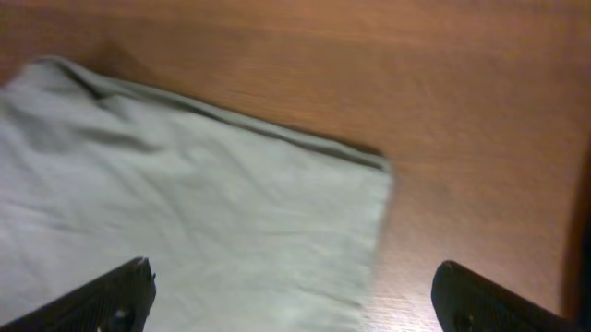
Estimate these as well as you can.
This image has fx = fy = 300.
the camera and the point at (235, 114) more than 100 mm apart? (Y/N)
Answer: Y.
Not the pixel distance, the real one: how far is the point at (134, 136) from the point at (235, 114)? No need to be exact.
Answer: About 84 mm.
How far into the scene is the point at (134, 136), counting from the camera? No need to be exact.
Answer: About 241 mm.
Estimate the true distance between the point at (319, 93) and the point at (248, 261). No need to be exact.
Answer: About 147 mm.
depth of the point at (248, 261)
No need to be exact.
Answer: About 240 mm.
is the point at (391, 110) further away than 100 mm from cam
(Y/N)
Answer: Y.
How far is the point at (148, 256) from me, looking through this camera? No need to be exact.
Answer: About 240 mm.
